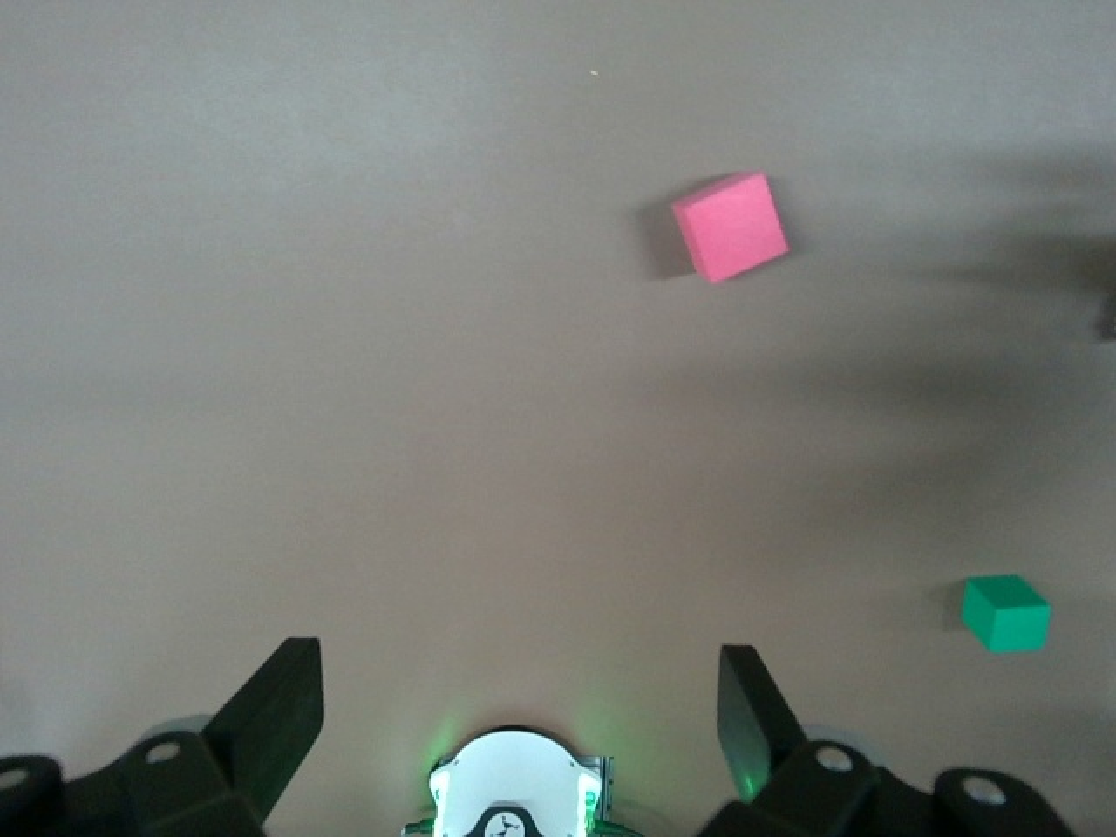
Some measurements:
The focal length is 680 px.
The green cube at pixel (1005, 611) appears at a camera distance of 61 cm.
The pink cube at pixel (729, 225) lies at roughly 48 cm from the camera.
Side to side, the width of the pink cube at pixel (729, 225) is about 6 cm.
